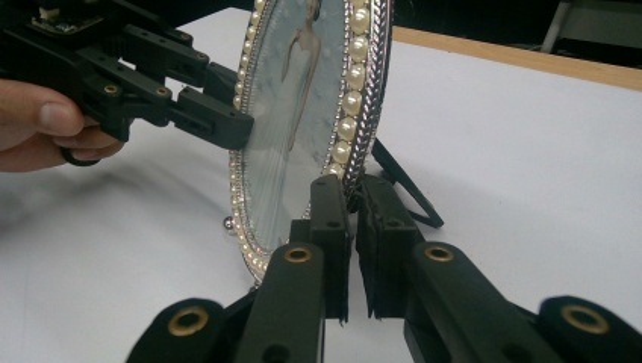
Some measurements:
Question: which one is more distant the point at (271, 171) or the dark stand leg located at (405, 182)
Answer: The dark stand leg located at (405, 182).

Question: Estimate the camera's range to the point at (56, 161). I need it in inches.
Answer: Approx. 9 in.

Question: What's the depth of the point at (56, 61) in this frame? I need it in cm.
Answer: Approx. 15 cm.

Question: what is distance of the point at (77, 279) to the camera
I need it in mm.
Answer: Approx. 199 mm.

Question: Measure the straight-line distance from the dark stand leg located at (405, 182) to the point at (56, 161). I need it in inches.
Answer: Approx. 9 in.

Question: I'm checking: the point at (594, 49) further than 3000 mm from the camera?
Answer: No.

